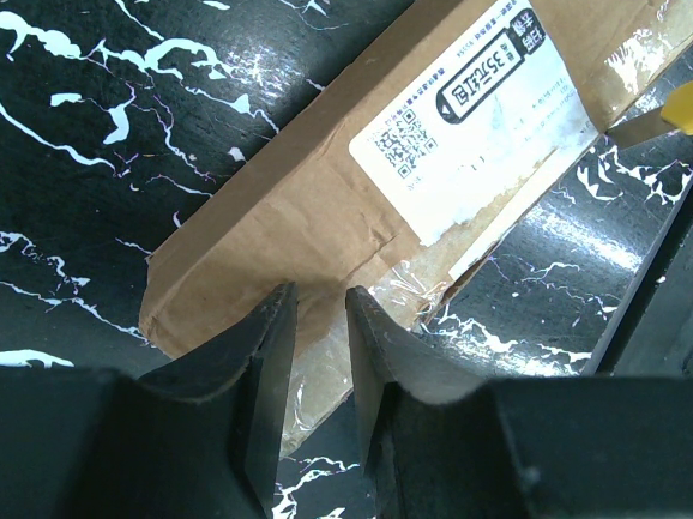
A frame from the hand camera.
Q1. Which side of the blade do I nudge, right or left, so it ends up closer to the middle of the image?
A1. right

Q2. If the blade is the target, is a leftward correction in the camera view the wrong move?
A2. yes

